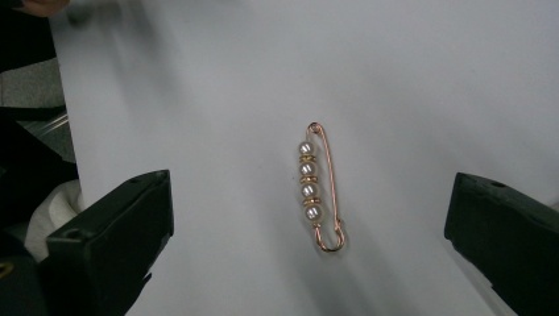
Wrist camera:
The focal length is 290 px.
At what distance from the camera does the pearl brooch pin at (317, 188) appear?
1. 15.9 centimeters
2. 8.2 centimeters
1

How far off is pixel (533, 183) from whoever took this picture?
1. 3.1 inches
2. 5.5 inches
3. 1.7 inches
2

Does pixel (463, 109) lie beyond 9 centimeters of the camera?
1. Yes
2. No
1

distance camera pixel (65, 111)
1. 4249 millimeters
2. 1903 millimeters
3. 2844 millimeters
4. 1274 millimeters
4

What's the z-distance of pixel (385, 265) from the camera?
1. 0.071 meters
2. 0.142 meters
2

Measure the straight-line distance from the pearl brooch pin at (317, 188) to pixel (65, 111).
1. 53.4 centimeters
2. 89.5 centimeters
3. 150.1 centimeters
3

